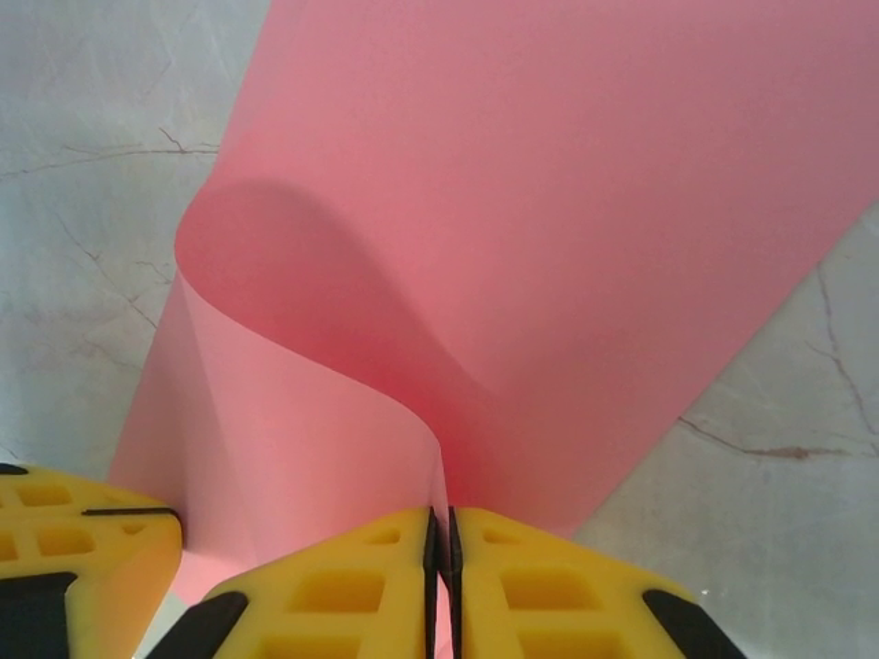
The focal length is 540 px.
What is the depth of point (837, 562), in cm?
8.1
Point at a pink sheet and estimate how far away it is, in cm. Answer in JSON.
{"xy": [486, 229], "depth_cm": 9.1}
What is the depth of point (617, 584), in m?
0.06
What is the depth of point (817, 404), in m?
0.08
